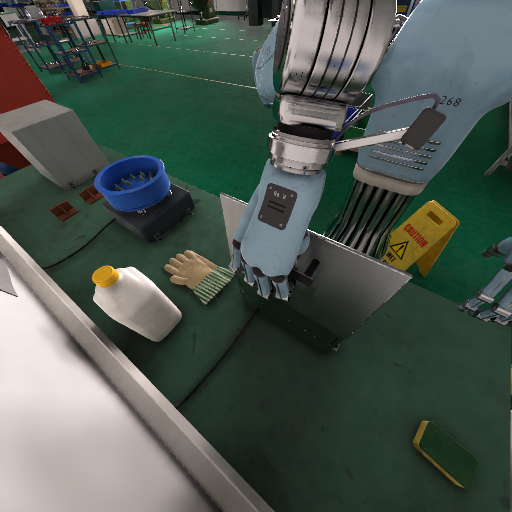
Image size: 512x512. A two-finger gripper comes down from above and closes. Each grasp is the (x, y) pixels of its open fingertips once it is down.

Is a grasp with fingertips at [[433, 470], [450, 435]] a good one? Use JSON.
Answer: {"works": true}

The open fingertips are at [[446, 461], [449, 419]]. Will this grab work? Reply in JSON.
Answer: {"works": false, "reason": "finger_hits_object"}

